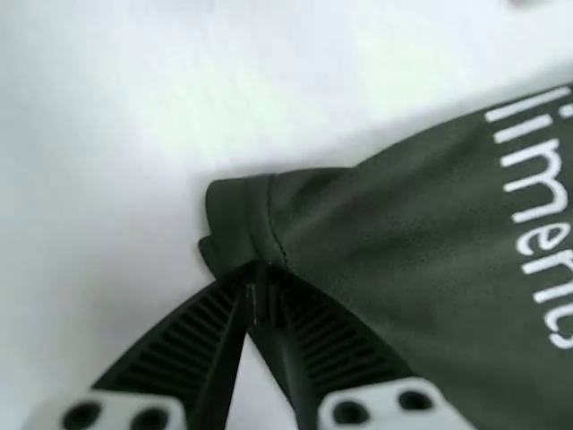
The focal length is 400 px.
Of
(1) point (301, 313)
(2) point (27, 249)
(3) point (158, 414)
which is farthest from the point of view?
(2) point (27, 249)

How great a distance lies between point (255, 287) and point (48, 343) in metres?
0.086

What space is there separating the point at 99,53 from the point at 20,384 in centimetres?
12.8

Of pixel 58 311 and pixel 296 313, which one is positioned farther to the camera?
pixel 58 311

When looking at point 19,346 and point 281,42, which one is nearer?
point 281,42

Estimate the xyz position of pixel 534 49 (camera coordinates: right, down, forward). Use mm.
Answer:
(66, -44, 108)

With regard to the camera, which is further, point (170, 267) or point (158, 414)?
point (170, 267)

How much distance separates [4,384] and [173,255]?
0.090 metres

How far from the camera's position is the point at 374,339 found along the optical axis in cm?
9.6

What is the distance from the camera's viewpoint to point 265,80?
117 millimetres

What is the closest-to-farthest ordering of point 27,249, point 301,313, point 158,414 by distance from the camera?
1. point 158,414
2. point 301,313
3. point 27,249

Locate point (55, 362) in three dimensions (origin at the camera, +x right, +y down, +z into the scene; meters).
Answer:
(-0.086, 0.055, 0.151)

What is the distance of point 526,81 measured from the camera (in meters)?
0.110

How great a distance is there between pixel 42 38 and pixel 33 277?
0.260 feet

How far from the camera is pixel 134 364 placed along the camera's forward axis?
87 millimetres

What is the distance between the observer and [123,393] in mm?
78

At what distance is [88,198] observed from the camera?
13.3 cm

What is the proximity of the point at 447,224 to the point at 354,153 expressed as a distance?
3.4 centimetres

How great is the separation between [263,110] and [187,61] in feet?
0.085

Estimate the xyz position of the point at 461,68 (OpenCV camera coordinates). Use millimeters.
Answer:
(48, -40, 111)

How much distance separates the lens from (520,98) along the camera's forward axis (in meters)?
0.112

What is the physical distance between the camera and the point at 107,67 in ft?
0.396

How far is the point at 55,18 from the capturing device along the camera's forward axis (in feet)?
0.387
